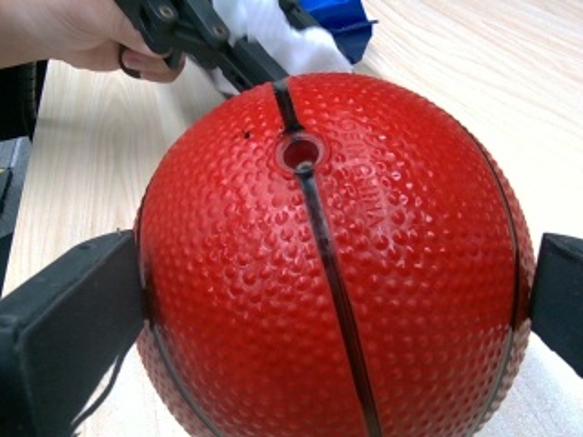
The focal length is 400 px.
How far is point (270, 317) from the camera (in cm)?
7.1
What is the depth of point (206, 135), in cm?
8.6
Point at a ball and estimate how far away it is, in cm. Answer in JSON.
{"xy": [334, 246], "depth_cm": 7.0}
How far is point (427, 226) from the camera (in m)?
0.073
